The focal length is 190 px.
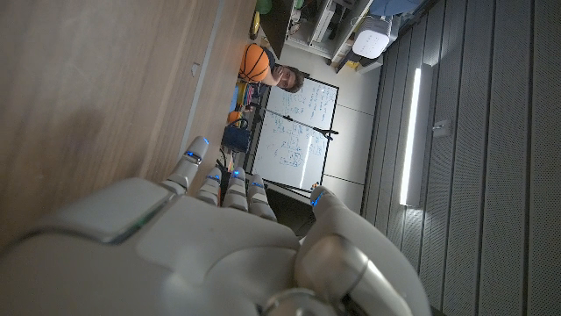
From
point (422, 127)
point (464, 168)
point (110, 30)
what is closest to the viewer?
point (110, 30)

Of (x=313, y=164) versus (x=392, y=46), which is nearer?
(x=313, y=164)

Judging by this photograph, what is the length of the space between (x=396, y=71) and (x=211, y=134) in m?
2.607

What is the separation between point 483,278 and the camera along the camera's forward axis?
1.131 meters

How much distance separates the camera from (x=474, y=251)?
3.924ft

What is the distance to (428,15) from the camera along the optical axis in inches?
77.96

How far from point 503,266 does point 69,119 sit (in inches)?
68.24

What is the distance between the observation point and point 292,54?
248.3cm

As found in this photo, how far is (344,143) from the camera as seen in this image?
2444 millimetres

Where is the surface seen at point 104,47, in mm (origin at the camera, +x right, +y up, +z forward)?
(-104, 64, 118)

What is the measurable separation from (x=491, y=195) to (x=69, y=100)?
1.778 metres

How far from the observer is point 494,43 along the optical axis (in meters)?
1.315

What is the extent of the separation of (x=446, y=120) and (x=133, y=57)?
2.039 m

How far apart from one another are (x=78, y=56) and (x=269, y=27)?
99.2 cm

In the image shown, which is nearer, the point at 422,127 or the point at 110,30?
the point at 110,30

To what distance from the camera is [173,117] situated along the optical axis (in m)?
0.226

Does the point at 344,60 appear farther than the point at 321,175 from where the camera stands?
Yes

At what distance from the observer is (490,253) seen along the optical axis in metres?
1.122

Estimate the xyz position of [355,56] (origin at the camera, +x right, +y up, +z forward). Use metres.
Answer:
(0.949, 1.181, 2.341)

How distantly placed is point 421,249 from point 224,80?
6.121ft

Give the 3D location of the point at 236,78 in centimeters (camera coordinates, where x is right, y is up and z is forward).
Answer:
(-11.1, 21.3, 53.3)

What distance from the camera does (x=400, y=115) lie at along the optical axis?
2.084 m

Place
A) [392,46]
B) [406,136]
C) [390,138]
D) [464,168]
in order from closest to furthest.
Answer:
[464,168] < [406,136] < [390,138] < [392,46]
